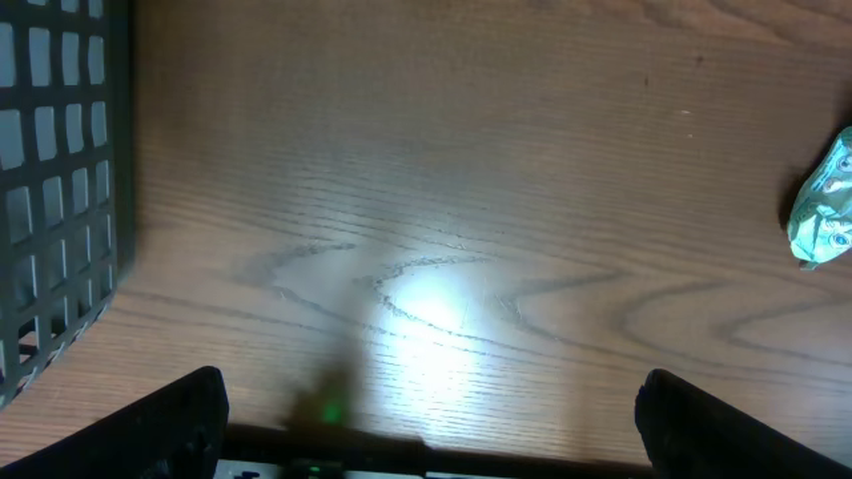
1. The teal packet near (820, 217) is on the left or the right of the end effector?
It's right for the teal packet near (820, 217).
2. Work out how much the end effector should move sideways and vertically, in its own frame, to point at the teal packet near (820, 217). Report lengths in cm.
You'd move 27 centimetres right and 4 centimetres down.
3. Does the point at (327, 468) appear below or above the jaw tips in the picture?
The point at (327, 468) appears below the jaw tips in the picture.
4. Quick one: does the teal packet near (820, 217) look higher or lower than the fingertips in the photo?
The teal packet near (820, 217) is higher in the photo.
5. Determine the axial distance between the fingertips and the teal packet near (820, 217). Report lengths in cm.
20 centimetres in the pointing direction.
